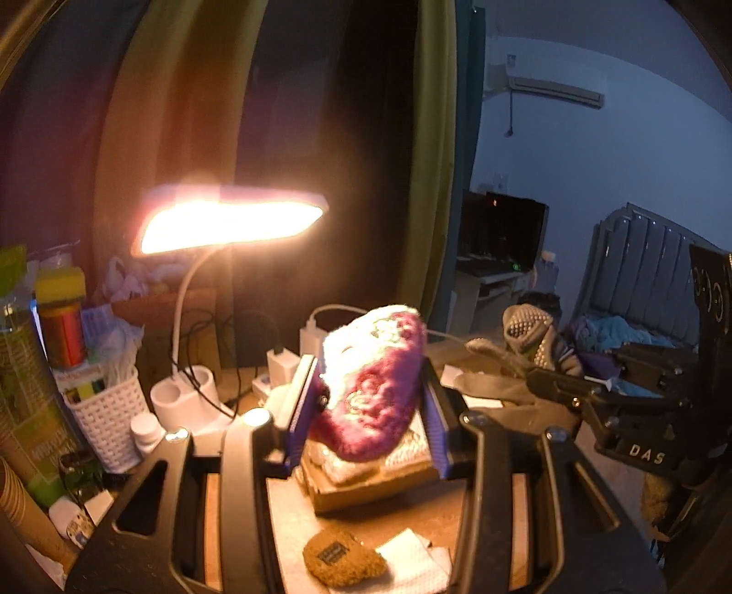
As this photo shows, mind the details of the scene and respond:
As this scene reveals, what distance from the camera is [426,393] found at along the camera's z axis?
0.097 m

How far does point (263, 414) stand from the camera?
76mm

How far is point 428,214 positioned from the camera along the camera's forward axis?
0.938 metres

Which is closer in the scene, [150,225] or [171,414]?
[150,225]

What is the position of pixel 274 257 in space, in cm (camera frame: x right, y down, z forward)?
(-23.9, -10.3, 71.6)

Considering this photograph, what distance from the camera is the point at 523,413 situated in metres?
0.139

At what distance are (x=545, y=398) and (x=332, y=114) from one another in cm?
93.4

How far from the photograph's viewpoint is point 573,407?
0.115 m

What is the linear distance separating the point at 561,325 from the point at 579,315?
7.83 inches

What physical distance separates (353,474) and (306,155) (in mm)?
826

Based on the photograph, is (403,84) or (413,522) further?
(403,84)

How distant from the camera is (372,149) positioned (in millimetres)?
898

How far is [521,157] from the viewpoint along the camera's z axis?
169.5 centimetres

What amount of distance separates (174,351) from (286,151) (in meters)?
0.682

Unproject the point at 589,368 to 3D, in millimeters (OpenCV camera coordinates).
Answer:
(155, 50, 141)

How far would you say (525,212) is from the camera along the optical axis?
1578 mm

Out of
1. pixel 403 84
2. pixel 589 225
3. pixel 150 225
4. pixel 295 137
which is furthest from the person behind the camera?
pixel 589 225

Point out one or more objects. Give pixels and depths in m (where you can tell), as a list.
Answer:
- cardboard box (366, 491): 0.214 m
- lit desk lamp (229, 222): 0.150 m
- worktop (284, 521): 0.205 m
- white cloth (421, 562)
- pink fuzzy slipper (373, 389): 0.098 m
